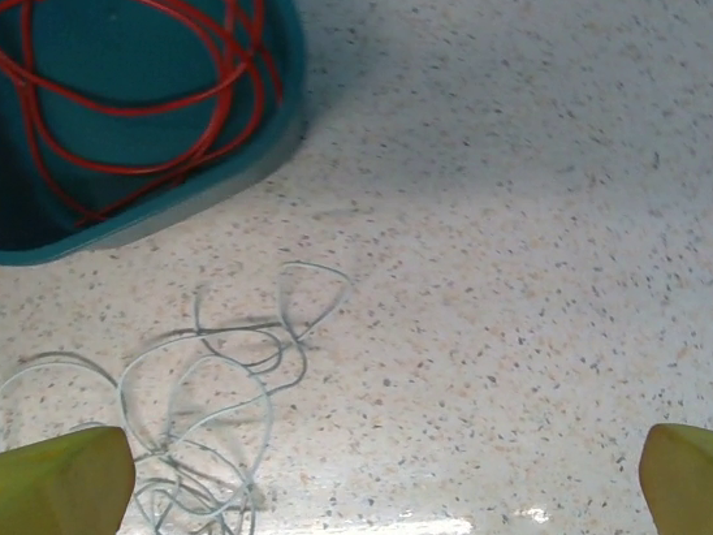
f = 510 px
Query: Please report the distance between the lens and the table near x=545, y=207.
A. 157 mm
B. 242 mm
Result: B
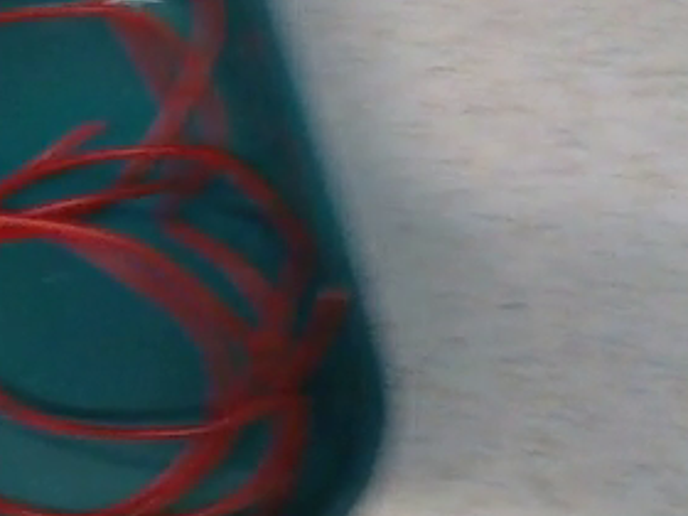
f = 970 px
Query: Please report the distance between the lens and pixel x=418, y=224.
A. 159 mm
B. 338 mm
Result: B
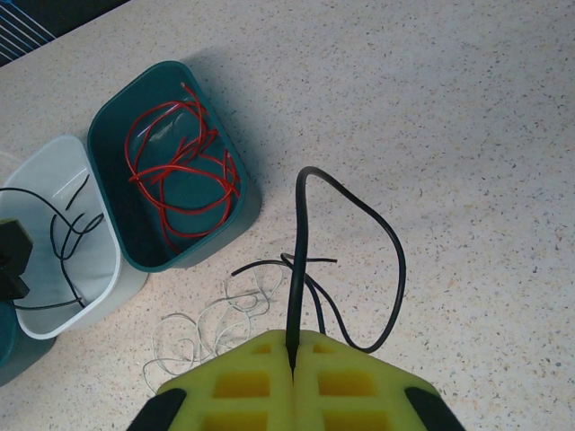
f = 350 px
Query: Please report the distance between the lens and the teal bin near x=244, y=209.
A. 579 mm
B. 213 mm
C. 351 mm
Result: C
